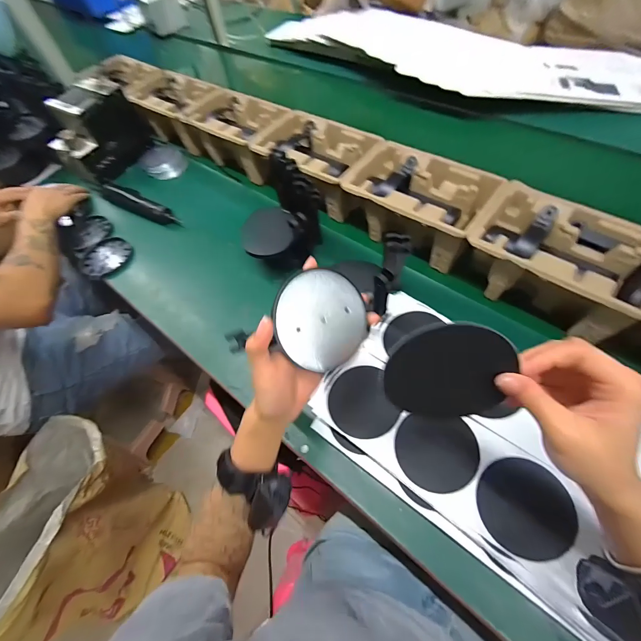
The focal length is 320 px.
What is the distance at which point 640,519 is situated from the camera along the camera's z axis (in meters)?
0.225

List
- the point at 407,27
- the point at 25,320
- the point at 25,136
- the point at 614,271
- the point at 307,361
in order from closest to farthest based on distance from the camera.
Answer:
the point at 307,361 → the point at 614,271 → the point at 25,320 → the point at 25,136 → the point at 407,27

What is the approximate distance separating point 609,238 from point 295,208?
443 millimetres

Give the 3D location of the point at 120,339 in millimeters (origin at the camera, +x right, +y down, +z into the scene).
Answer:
(-480, 45, 774)

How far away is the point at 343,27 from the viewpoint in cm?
94.5

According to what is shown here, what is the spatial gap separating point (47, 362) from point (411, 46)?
3.877 feet

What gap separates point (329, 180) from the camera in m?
0.541

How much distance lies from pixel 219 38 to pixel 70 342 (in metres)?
1.113

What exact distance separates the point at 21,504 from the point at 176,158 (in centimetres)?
84.3

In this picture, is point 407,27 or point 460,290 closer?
point 460,290

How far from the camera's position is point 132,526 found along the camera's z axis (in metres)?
0.803

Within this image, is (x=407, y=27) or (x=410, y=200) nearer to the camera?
(x=410, y=200)

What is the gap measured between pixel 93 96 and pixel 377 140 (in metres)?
0.627

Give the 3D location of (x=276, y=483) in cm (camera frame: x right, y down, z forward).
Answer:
(-4.4, 16.0, 31.6)

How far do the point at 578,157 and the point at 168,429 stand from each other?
153.1 centimetres

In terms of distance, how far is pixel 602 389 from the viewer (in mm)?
211

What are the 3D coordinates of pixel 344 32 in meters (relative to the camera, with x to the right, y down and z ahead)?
(0.069, -0.828, 0.926)

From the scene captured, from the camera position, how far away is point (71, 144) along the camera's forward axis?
0.729 meters

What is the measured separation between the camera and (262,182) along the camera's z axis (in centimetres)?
71.4

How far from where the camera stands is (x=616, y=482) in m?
0.223

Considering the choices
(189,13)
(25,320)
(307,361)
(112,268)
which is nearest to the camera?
(307,361)

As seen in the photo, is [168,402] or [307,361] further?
[168,402]

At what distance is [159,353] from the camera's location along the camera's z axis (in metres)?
0.884
